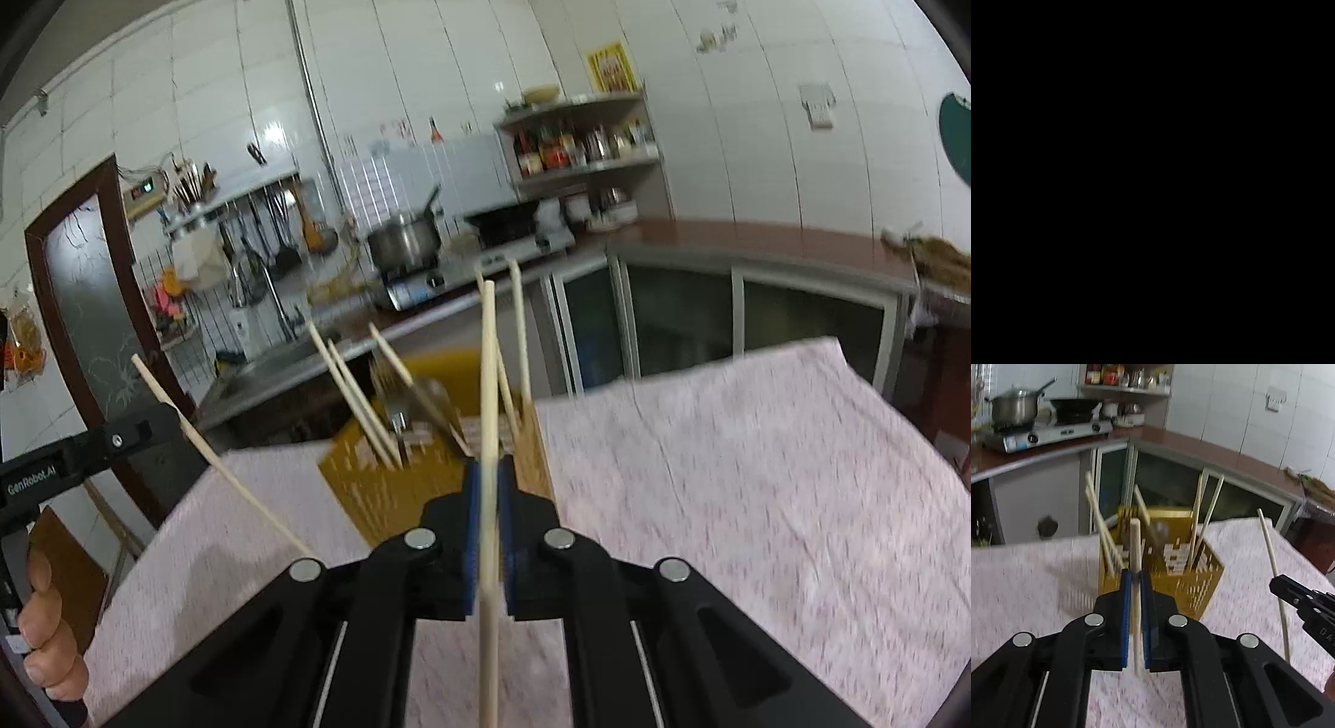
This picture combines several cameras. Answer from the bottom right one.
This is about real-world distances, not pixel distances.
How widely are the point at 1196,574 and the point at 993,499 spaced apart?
0.883m

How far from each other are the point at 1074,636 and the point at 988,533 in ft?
3.974

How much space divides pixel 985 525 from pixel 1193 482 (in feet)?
3.866

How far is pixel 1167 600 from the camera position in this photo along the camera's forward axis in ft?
0.329

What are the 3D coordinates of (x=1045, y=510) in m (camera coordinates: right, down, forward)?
(-0.571, -0.179, 1.115)

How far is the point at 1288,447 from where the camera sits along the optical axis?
1.347 metres

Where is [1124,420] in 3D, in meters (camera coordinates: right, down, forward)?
(-0.214, -0.982, 1.603)

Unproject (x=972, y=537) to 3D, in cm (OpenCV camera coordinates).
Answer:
(-99.6, -1.5, 99.1)

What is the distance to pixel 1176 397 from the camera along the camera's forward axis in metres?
1.580

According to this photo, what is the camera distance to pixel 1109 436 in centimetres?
127.3

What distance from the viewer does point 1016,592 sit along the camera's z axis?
1.091 feet

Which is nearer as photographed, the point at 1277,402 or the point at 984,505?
the point at 984,505

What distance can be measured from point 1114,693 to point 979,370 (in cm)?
150.9

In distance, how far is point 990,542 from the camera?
0.946 meters

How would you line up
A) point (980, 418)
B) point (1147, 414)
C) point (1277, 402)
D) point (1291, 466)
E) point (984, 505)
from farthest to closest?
point (1147, 414), point (1291, 466), point (1277, 402), point (980, 418), point (984, 505)

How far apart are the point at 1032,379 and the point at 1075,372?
1.286 feet

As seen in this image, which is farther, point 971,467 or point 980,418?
point 980,418

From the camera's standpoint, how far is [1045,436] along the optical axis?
0.897 m

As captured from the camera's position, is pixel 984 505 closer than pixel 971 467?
No

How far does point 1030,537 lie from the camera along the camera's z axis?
1093mm

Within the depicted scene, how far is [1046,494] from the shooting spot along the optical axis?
3.533ft

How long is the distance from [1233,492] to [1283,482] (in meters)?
0.336

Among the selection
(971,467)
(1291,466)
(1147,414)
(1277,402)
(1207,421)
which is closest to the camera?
(971,467)
